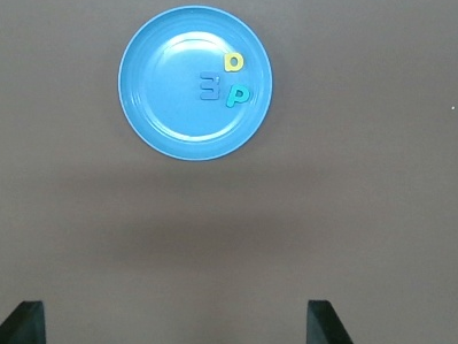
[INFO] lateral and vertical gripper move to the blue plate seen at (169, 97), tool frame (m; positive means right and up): -0.038, 0.083
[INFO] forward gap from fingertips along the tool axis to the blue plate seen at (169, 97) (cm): 43.2
